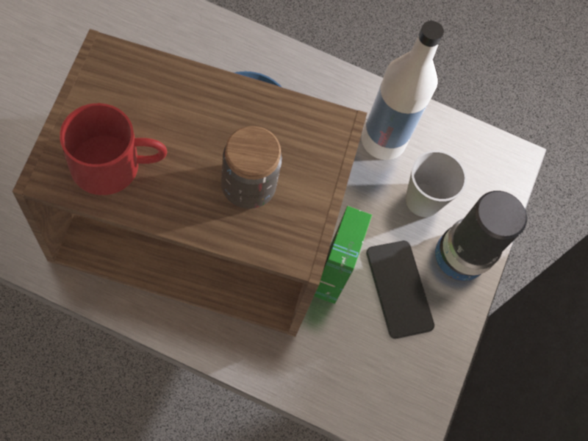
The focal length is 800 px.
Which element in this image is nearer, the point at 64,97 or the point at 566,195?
the point at 64,97

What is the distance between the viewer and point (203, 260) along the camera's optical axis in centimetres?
119.9

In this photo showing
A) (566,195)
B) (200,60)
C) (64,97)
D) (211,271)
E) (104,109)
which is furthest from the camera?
(566,195)

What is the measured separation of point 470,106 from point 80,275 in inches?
57.23

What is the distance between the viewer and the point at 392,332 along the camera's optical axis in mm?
1192

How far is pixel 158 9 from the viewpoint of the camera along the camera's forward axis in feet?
4.52

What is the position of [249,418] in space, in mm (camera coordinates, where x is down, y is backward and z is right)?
(470, -1897, -105)

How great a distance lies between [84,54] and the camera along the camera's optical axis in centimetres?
104.2

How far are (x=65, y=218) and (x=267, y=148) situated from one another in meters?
0.40

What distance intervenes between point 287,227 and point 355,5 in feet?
5.17

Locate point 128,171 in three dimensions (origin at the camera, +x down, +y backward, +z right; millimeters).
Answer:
(-58, -951, -196)

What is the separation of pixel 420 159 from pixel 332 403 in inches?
15.37

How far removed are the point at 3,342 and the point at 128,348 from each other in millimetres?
295

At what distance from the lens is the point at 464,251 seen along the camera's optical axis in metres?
1.16

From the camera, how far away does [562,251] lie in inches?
85.09

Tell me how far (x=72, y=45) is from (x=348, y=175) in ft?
1.93

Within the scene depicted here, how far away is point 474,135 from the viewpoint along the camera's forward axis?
1.35 m

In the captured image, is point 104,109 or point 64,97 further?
point 64,97

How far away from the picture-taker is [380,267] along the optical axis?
1.23 meters

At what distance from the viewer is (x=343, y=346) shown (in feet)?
3.88

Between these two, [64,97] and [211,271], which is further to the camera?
[211,271]

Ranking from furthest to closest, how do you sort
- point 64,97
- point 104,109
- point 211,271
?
point 211,271 > point 64,97 > point 104,109

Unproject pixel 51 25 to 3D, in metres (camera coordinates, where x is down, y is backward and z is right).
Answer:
(-0.327, -1.342, -0.408)
